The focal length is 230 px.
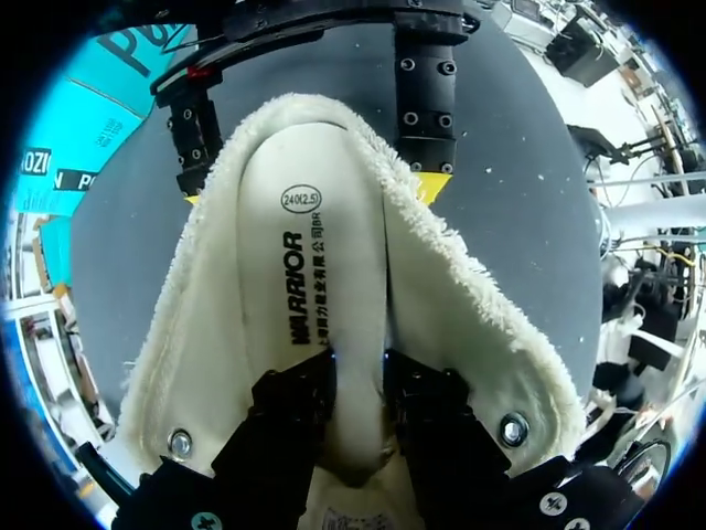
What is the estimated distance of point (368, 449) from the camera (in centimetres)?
10.1

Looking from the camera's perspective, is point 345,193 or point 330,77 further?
point 330,77

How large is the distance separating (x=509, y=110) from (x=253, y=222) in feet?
0.572

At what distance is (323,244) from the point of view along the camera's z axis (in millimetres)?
93

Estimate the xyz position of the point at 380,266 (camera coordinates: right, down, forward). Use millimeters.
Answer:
(8, -2, 94)

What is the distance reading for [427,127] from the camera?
2.70 inches

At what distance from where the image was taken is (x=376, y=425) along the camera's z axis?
101 mm

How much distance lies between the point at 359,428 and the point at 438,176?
123 millimetres

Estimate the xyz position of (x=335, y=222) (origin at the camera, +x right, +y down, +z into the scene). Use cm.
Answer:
(-0.9, -2.0, 9.2)

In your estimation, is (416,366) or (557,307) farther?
(557,307)

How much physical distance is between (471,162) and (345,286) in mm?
98

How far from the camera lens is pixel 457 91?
10.8 cm

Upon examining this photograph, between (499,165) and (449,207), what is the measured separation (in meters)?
0.046

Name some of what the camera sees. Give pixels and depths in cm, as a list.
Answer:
- insole (298, 255): 9.4 cm

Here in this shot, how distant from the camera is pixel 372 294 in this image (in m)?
0.096

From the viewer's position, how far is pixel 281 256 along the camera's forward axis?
0.094 m

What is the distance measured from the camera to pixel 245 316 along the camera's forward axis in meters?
0.097
